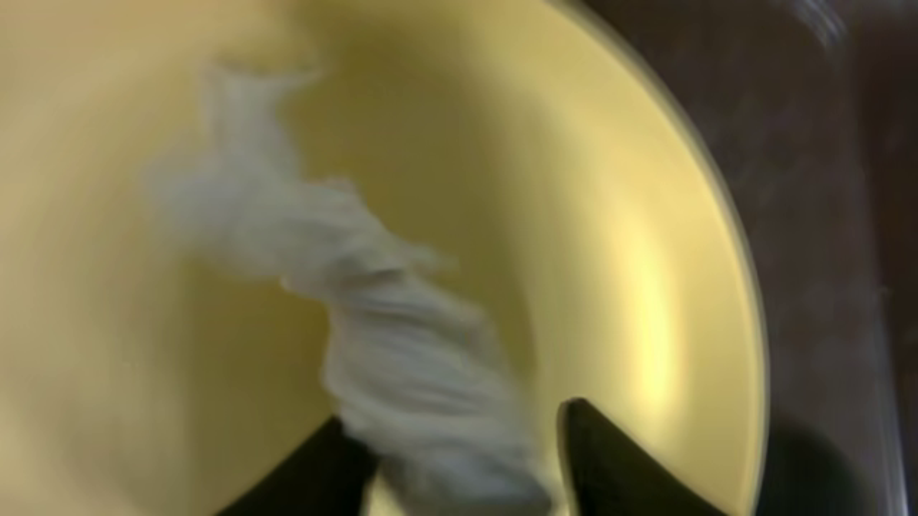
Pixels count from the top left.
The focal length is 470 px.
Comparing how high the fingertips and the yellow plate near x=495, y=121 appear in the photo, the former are lower.
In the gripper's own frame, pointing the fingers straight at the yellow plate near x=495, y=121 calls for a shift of 0.3 in right and 2.1 in up.
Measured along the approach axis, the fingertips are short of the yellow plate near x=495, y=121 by 1.7 in.
